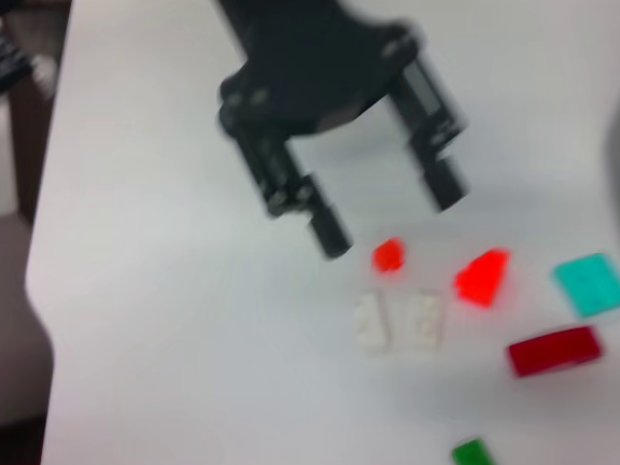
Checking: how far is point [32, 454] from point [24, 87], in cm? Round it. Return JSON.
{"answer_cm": 59}
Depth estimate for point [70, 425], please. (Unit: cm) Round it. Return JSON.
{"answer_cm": 33}
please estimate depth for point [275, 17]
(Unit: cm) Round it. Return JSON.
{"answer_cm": 26}
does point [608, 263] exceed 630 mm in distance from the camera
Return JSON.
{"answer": false}
